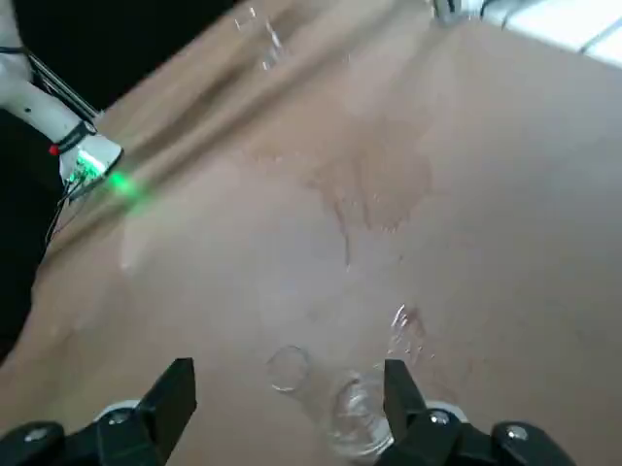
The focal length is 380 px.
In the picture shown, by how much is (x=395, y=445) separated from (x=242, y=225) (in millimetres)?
602

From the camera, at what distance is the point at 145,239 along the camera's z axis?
2.669 ft

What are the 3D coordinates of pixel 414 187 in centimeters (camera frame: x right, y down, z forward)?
(13.9, -6.4, 51.3)

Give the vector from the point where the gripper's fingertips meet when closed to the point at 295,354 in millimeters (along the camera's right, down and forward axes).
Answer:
(-11, 91, 298)

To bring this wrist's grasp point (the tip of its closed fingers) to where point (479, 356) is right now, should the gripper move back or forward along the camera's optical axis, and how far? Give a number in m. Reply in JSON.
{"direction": "forward", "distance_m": 0.196}

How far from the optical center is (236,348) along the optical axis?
507mm

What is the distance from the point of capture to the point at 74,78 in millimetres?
1624

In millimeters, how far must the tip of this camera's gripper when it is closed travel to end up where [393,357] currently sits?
265

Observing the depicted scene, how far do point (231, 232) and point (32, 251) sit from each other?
0.72m

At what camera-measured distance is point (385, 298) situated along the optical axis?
43.8cm

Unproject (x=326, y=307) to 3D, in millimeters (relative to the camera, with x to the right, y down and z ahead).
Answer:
(17, 91, 473)

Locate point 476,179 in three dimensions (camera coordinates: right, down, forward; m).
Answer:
(0.206, -0.070, 0.471)

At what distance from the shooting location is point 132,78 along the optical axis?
1.69 m

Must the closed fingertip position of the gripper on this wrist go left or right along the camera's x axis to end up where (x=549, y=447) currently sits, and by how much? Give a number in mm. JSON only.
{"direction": "right", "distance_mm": 64}

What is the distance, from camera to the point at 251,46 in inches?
48.40

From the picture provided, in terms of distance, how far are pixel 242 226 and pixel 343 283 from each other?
10.07 inches

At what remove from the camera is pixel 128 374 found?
1.917 ft

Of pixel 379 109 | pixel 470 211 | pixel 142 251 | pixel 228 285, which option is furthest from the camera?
pixel 142 251

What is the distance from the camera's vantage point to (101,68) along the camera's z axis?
5.356ft

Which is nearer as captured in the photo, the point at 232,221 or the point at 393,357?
the point at 393,357

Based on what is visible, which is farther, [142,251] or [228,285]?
[142,251]

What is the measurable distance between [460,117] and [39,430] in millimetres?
579

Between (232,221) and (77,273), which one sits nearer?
(232,221)

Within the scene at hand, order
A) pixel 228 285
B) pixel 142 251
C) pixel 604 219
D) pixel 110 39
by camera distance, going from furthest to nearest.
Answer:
1. pixel 110 39
2. pixel 142 251
3. pixel 228 285
4. pixel 604 219

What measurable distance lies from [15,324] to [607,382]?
109.9 centimetres

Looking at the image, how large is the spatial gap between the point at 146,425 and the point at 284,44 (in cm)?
115.6

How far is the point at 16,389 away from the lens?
72.1cm
